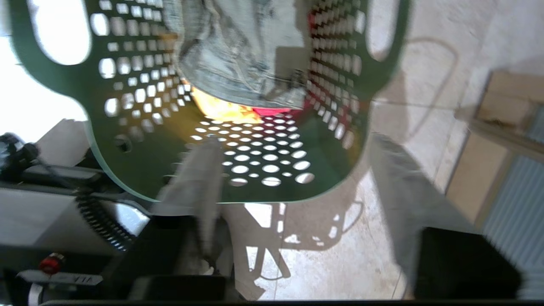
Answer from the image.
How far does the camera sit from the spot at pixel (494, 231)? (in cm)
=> 54.5 centimetres
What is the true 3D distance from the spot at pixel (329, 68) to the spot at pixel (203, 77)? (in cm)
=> 20.8 centimetres
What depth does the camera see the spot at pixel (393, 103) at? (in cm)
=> 57.8 centimetres
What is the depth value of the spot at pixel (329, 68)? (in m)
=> 0.349 metres
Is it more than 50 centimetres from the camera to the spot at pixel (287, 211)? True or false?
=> true
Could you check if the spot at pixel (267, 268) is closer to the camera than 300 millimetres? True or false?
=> false
